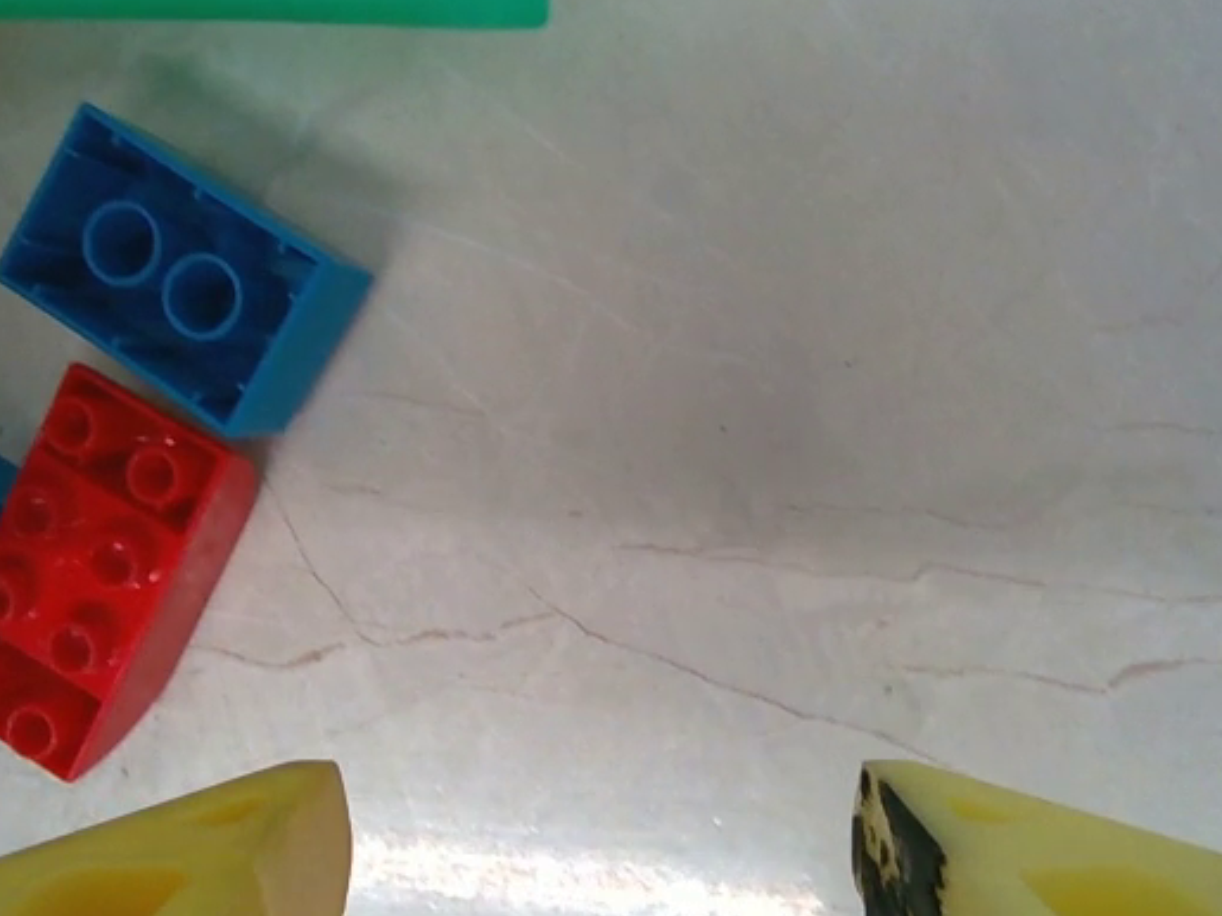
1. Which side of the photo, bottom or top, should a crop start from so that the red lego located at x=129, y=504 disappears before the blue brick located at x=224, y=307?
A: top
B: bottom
B
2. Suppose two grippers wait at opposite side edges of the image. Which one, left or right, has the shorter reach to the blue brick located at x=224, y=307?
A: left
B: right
A
